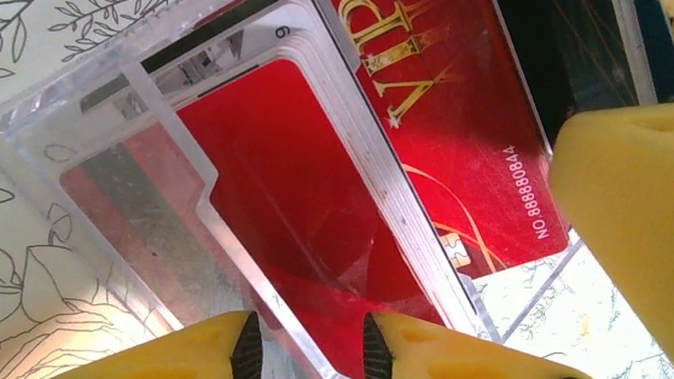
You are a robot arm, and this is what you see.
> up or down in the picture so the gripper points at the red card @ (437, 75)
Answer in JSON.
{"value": "up"}
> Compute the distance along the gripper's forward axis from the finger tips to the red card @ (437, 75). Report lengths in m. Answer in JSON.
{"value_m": 0.024}
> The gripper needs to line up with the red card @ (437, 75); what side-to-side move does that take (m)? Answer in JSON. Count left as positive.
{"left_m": -0.025}
